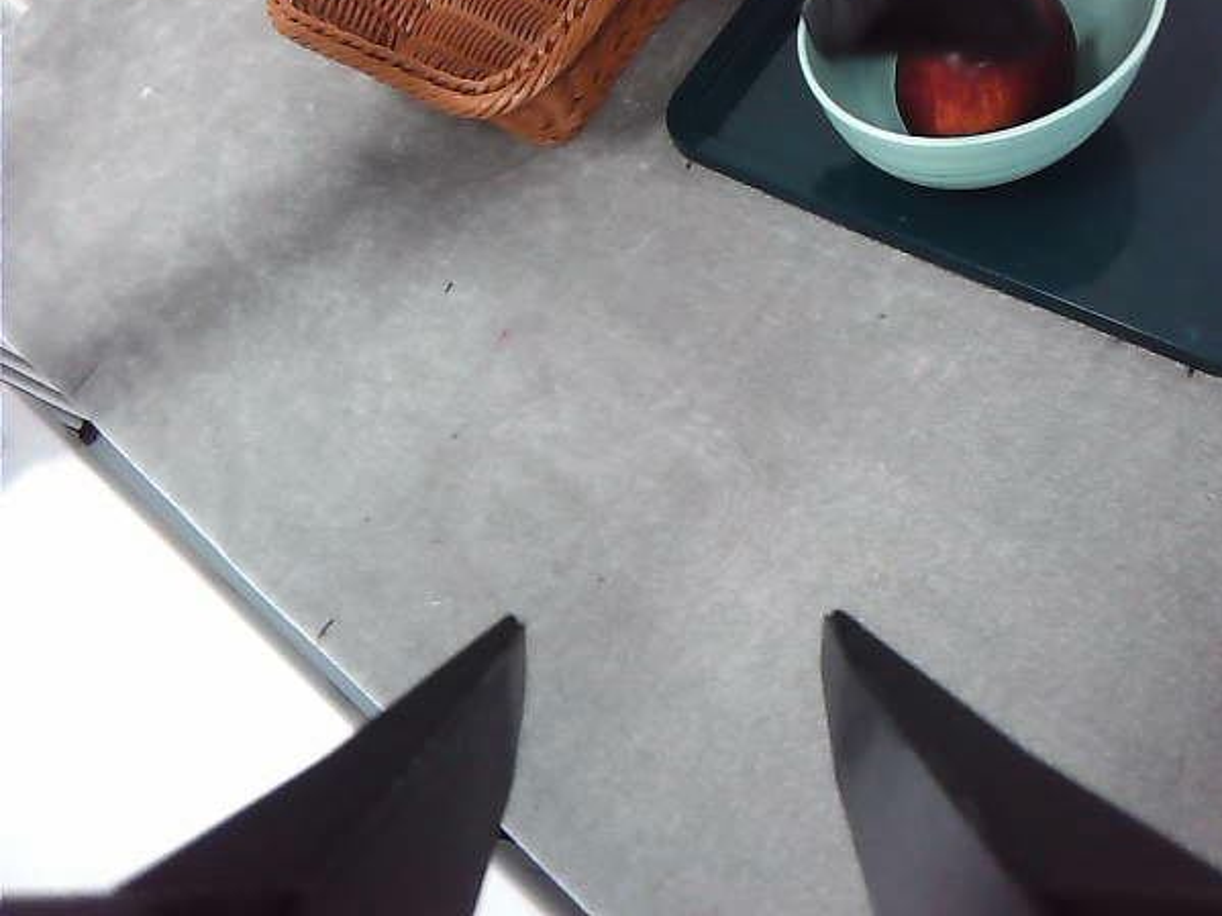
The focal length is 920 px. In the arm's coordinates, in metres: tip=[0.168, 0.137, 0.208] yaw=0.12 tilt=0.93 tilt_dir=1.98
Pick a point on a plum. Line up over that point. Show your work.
Plum: pixel (959, 84)
Going straight down, the gripper lands at: (888, 804)
Offset right in the picture ≈ 0.057 m
Offset up in the picture ≈ 0.220 m
Picture right, in the arm's axes = (cos(yaw), sin(yaw)) = (cos(0.12), sin(0.12)) = (0.993, 0.120)
Picture up, in the arm's axes = (-sin(yaw), cos(yaw)) = (-0.120, 0.993)
Move = offset right × picture right + offset up × picture up = 0.057 × (0.993, 0.120) + 0.220 × (-0.120, 0.993) = (0.030, 0.225) m
Goal = tip + move = (0.168, 0.137) + (0.030, 0.225) = (0.198, 0.362) m
Length of the move = √(0.030² + 0.225²) = 0.227 m
Lined up to begin with (within 0.02 m)? 0.227 ≥ 0.02, so no
